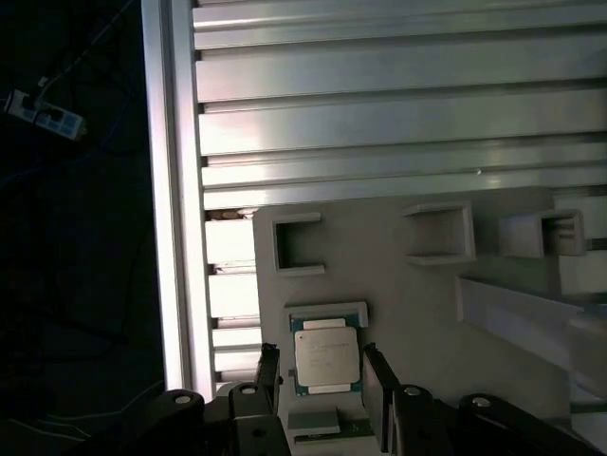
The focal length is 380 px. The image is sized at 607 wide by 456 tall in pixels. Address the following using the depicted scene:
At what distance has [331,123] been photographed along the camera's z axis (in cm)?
27.7

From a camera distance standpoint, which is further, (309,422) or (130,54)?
(130,54)

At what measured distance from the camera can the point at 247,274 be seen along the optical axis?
0.911 ft

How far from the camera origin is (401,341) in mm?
270

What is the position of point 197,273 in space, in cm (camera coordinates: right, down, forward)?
(-7.7, 2.8, 27.8)

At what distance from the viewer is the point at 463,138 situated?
0.901 ft

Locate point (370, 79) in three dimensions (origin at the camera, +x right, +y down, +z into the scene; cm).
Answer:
(5.1, -11.5, 27.6)

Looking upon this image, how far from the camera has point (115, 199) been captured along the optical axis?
3.637ft

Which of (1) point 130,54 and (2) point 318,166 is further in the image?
(1) point 130,54

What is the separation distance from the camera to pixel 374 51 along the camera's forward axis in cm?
27.6

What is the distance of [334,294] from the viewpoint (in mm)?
270

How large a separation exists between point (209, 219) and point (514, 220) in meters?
0.215

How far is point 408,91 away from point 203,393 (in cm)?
27.0

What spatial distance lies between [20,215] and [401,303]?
1.240m

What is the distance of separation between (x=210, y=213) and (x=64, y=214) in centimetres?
104.3

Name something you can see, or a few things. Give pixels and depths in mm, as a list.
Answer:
- grey holder plate [426,313]: 269 mm
- cpu [326,358]: 253 mm

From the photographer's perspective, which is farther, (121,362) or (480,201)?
(121,362)

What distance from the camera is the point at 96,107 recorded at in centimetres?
111.5
